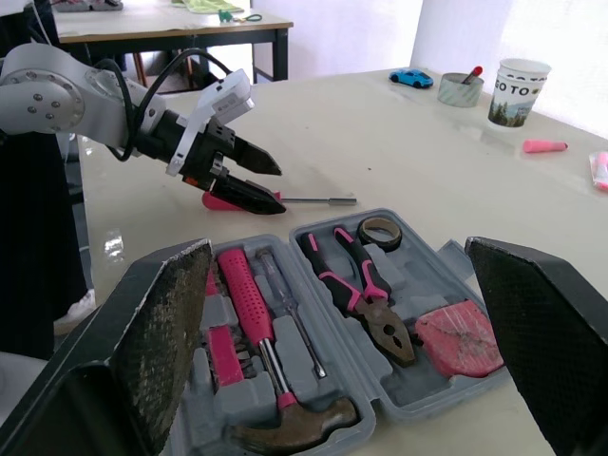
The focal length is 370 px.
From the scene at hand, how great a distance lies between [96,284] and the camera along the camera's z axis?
0.324 metres

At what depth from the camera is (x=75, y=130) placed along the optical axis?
1.044 feet

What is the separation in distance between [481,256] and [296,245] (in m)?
0.254

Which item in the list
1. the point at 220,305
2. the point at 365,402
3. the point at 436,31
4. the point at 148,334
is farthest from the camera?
the point at 436,31

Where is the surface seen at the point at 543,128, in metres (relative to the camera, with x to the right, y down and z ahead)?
(0.432, -0.178, 0.667)

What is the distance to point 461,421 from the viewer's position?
0.236 metres

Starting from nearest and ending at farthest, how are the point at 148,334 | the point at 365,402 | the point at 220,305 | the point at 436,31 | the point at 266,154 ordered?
the point at 148,334, the point at 365,402, the point at 220,305, the point at 266,154, the point at 436,31

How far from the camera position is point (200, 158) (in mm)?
349

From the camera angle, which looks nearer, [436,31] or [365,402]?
[365,402]

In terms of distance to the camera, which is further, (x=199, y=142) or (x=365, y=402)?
(x=199, y=142)

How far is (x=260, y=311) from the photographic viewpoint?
0.930 ft

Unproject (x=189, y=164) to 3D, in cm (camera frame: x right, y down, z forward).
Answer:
(-10.8, -5.8, 34.8)

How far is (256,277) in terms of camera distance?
1.049 ft

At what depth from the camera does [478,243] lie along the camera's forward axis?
0.097 meters

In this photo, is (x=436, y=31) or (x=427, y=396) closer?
(x=427, y=396)

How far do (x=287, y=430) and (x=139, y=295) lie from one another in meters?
0.185

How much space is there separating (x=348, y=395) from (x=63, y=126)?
0.308 m

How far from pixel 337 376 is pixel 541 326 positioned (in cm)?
19.9

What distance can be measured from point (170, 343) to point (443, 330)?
0.243 metres

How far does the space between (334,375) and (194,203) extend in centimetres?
26.5

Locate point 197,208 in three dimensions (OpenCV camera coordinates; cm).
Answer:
(-12.2, -2.1, 42.1)

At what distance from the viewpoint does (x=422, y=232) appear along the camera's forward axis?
0.412m

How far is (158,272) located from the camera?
70 mm
